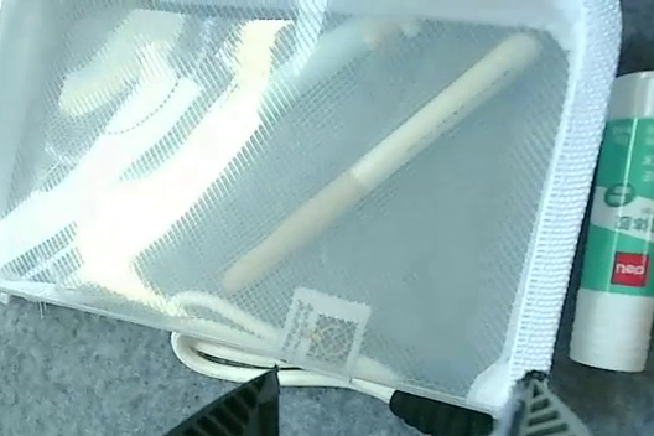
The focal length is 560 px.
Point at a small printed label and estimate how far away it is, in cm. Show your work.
Pixel: (326, 325)
Endpoints: (286, 322), (360, 342)
Size in the image = √((360 − 286)² + (342 − 322)²) = 77 px
Physical size ≈ 2.6 cm
Distance from the camera = focal length × physical size / size in the image = 560 × 2.6 / 77 = 18.9 cm
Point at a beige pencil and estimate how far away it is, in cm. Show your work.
Pixel: (515, 52)
Endpoints: (227, 290), (536, 38)
Size in the image = √((536 − 227)² + (290 − 38)²) = 399 px
Physical size ≈ 12.4 cm
Distance from the camera = focal length × physical size / size in the image = 560 × 12.4 / 399 = 17.4 cm
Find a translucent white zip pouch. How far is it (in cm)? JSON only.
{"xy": [337, 188], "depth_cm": 18.7}
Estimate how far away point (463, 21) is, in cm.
17.2
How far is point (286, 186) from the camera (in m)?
0.192
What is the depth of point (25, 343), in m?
0.249
